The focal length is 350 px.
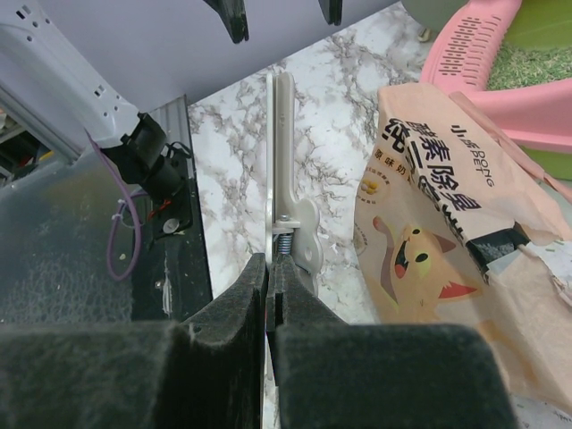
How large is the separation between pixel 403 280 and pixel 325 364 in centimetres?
29.1

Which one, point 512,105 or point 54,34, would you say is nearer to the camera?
point 512,105

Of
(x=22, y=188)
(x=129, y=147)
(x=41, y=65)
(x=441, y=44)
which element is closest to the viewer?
(x=41, y=65)

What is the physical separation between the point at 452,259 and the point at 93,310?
51.1cm

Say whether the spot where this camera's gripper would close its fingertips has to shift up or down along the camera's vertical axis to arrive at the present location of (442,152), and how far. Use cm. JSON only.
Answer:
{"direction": "up", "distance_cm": 6.8}

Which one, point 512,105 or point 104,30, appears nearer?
point 512,105

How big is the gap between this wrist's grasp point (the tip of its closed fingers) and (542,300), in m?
0.156

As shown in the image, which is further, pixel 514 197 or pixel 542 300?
pixel 514 197

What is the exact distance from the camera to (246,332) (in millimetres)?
74

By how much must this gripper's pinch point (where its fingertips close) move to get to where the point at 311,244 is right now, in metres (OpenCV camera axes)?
(0.017, -0.006, 0.001)

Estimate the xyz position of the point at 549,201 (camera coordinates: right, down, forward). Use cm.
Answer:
(20.3, -1.1, 27.0)

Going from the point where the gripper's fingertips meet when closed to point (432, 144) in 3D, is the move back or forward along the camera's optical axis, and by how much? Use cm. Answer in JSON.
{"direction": "forward", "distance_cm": 12.3}

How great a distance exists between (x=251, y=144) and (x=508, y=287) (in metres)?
0.494

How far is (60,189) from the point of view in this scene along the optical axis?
771mm

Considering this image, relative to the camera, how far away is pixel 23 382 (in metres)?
0.030

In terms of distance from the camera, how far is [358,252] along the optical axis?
1.239ft

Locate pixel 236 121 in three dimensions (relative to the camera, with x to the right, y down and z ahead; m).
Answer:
(-0.099, -0.182, 0.680)

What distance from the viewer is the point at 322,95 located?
2.082 ft

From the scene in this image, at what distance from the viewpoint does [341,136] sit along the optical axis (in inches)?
21.97

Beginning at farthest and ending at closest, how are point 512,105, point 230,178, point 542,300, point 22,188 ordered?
point 22,188 > point 230,178 > point 512,105 > point 542,300

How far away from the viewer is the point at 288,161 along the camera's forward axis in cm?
15.6

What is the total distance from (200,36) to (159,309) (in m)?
0.553

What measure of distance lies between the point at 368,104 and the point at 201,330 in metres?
0.568

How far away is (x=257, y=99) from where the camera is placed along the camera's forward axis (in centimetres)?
69.8

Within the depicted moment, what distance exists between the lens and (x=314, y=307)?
0.290ft

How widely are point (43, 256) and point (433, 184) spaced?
69.8 cm

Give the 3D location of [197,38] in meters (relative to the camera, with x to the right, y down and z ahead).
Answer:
(-0.188, -0.367, 0.724)
